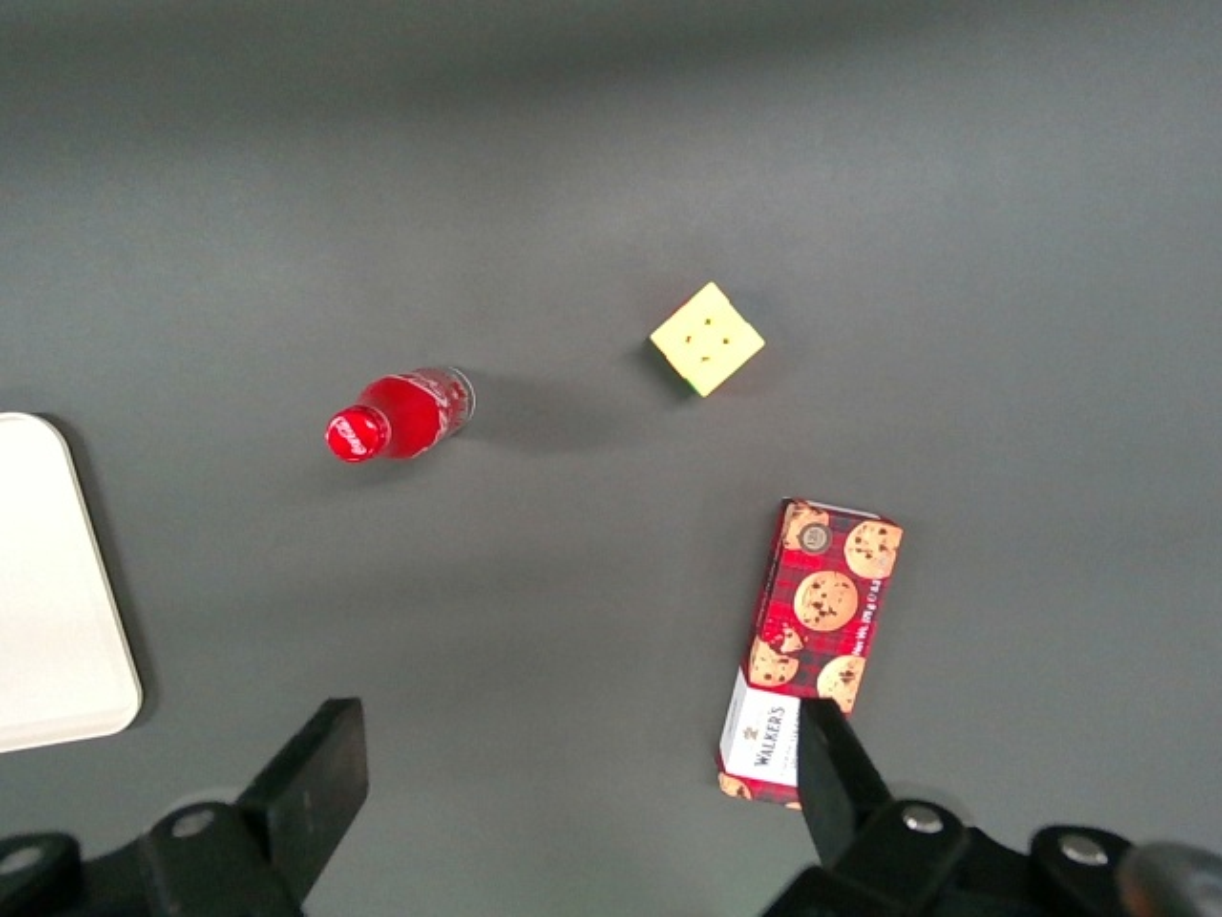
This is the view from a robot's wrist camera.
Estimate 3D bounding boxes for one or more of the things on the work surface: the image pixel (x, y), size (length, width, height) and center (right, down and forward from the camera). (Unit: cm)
red soda bottle: [398, 415], [4.8, 4.3, 18.3], [-12.0, -3.2, 46.9] cm

